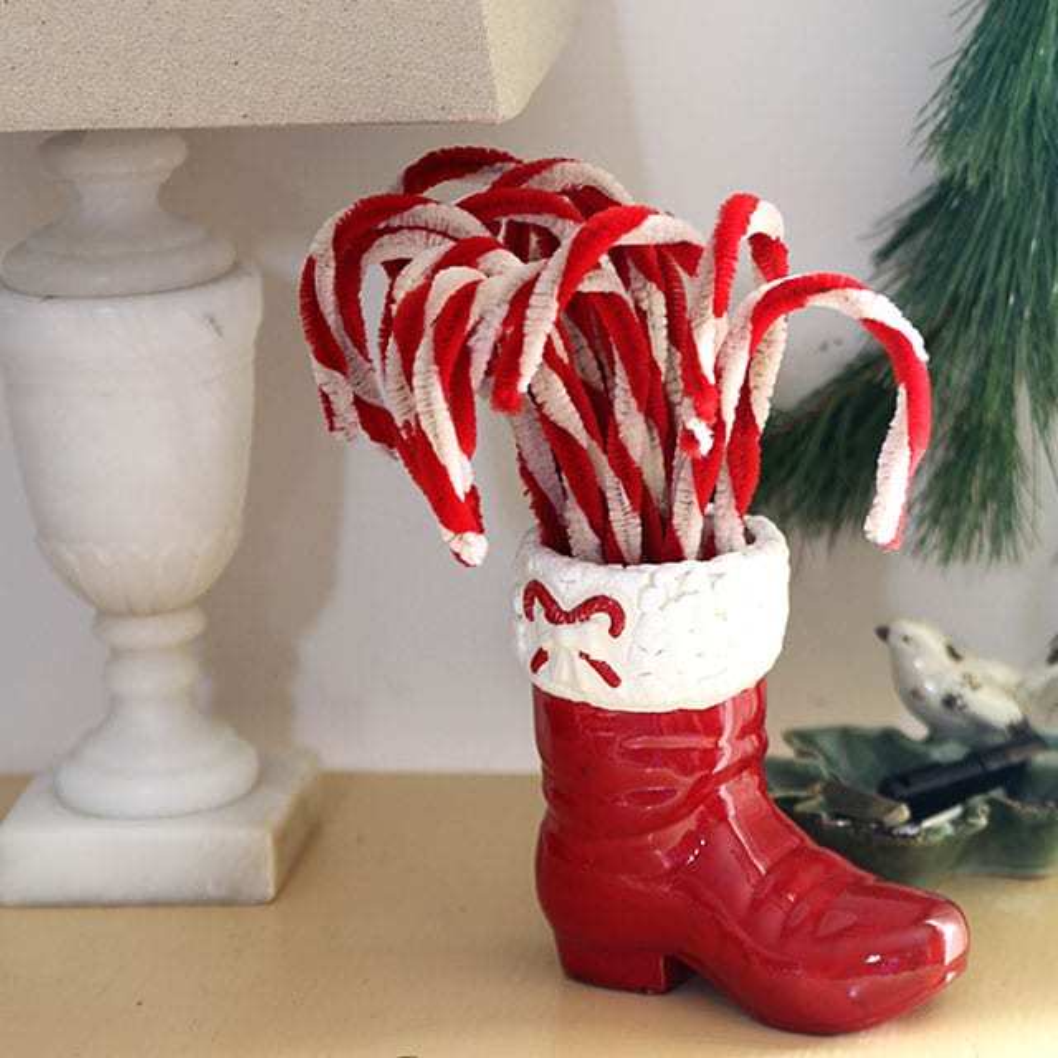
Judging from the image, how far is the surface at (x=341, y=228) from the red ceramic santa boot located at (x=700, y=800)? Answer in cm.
My estimate is 23.6 centimetres.

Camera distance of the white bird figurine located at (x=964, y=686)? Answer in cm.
Looks like 112.9 centimetres.

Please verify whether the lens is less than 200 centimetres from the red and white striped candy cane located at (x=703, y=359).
yep

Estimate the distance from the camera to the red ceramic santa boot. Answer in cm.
101.3 centimetres, roughly.

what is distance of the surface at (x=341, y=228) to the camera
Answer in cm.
It's roughly 100.7 centimetres from the lens.

